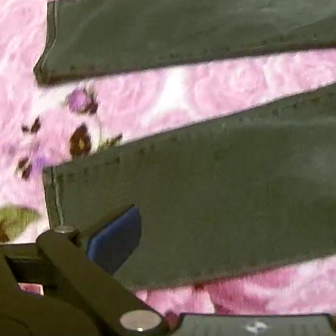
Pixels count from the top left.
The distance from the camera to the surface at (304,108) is 39.8 cm.
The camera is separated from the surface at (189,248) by 37.3 cm.
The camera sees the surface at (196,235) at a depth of 37.7 cm.
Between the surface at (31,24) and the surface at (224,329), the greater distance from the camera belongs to the surface at (31,24).
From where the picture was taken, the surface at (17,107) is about 48.3 cm away.
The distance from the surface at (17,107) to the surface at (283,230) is 36.0 cm.
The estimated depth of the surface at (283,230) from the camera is 35.9 cm.
